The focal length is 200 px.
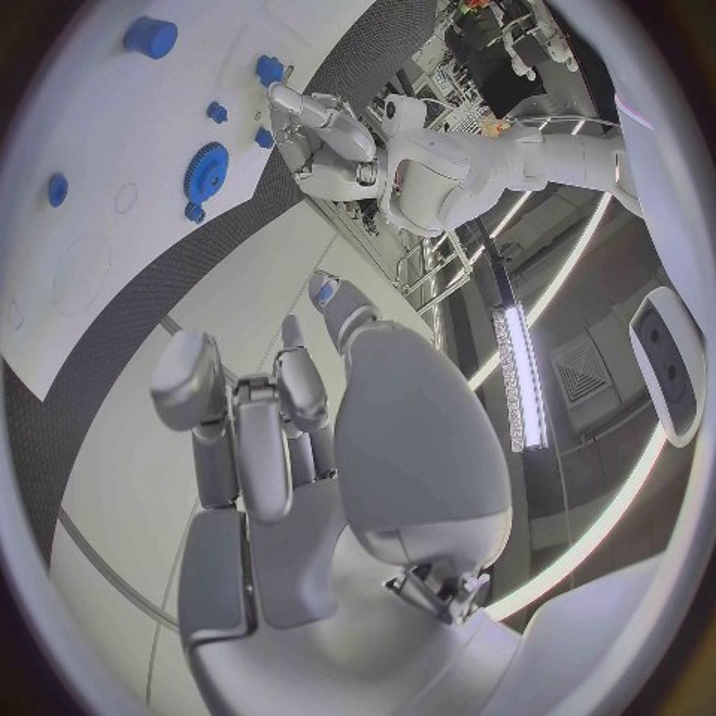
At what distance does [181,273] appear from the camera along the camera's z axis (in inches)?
10.79

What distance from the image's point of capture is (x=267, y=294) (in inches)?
42.17

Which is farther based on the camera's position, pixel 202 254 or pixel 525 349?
pixel 525 349

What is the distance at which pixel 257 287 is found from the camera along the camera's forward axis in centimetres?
102.7

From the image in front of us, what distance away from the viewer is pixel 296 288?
47.06 inches

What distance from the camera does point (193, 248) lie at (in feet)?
0.870

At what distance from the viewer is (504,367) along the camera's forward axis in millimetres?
531

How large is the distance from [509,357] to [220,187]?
0.770 metres

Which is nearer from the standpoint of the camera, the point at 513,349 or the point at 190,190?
the point at 190,190

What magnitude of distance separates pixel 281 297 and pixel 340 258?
485mm

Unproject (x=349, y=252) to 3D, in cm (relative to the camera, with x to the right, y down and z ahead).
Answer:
(-0.6, -60.0, 135.4)

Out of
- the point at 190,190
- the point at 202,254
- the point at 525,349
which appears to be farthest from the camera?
the point at 525,349

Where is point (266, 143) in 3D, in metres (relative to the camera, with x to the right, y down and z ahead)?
(-0.118, -0.240, 0.205)

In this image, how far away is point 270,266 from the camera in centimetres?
107.8

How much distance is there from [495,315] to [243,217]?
0.761 meters

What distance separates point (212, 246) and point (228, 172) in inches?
6.41

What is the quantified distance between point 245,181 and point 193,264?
0.160 metres

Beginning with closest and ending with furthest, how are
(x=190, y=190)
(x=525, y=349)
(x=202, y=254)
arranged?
(x=190, y=190) < (x=202, y=254) < (x=525, y=349)

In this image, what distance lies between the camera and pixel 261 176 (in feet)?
0.998

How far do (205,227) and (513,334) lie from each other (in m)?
0.823

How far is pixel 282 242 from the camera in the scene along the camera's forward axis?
44.22 inches

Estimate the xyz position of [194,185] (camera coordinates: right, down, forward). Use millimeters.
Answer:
(-172, -153, 151)
